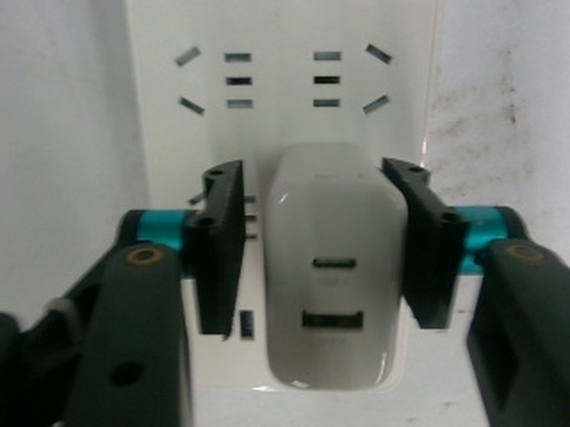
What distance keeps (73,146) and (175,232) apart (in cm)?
9.4

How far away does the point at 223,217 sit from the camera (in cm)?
8.1

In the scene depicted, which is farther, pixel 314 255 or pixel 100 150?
pixel 100 150

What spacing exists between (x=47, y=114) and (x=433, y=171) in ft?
0.488

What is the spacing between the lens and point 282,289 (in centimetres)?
9.0

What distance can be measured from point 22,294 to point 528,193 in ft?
0.715

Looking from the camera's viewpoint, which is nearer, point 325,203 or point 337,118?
point 325,203

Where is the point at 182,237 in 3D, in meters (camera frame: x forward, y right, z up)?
(0.082, -0.022, -0.005)

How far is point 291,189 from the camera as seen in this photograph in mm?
83

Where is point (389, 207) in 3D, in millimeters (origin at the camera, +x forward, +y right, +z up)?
(84, 22, 1)

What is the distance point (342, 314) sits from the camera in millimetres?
90

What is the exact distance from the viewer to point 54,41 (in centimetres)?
13.7

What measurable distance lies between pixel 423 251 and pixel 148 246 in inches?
2.26

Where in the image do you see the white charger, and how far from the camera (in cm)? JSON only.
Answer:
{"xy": [335, 267], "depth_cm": 8.7}

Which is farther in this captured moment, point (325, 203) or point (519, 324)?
point (325, 203)

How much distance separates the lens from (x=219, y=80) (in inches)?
4.41

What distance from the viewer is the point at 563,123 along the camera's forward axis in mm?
140

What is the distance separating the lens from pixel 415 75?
0.109m
